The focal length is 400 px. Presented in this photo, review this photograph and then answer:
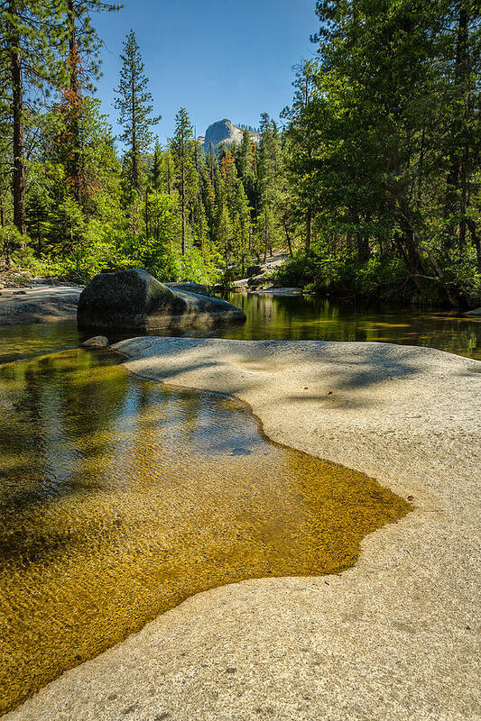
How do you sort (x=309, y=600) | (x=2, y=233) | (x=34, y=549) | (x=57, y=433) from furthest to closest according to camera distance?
(x=2, y=233) > (x=57, y=433) > (x=34, y=549) > (x=309, y=600)

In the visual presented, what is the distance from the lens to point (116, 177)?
3111 cm

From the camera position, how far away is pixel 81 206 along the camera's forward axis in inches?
741

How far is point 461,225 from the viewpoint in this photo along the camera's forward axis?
47.4 ft

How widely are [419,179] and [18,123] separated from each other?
15.2 m

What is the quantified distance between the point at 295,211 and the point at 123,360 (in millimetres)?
20704

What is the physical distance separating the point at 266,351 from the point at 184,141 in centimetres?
3274

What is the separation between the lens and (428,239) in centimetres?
1505

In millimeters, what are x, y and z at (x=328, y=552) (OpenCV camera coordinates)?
(498, 1097, 2264)

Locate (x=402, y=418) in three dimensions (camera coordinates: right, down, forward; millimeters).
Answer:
(1596, 572, 3906)

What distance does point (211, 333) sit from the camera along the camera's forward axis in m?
10.9

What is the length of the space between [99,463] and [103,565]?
133 cm

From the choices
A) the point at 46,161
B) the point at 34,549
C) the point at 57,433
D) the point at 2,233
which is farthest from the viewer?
the point at 46,161

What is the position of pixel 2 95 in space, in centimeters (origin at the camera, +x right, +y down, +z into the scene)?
(-867, -963, 1446)

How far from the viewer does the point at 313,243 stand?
1166 inches

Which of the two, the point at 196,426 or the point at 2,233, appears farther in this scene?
the point at 2,233

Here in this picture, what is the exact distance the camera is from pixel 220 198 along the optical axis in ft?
201

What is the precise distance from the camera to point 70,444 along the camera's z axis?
12.5 feet

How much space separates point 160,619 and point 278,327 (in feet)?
34.7

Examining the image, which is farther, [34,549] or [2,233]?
[2,233]

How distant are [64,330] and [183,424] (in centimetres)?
752

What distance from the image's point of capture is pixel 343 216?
57.6 feet

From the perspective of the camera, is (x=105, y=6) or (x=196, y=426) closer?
(x=196, y=426)
